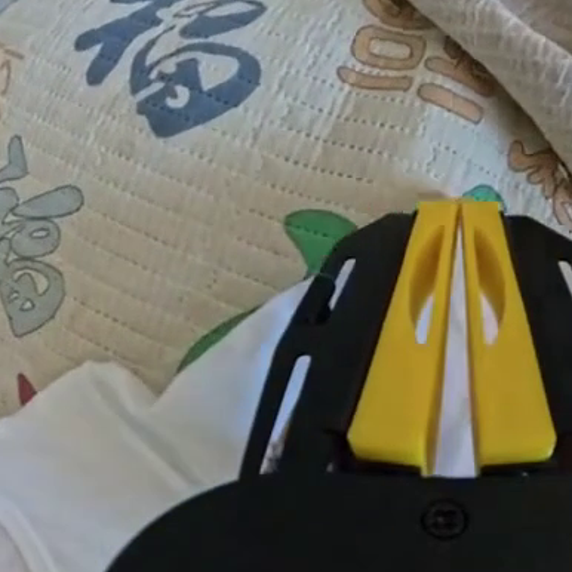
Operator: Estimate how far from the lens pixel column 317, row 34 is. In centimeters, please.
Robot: The camera is 19.6 centimeters from pixel column 317, row 34.
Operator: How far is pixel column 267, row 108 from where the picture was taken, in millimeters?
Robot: That's 200 millimeters.
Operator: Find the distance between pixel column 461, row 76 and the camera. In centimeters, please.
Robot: Estimated at 18.1 centimeters.
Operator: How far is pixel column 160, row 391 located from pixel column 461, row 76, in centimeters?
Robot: Straight line: 22.1 centimeters.
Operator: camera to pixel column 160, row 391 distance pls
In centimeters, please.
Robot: About 21.0 centimeters.
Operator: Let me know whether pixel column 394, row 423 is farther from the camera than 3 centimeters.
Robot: Yep.
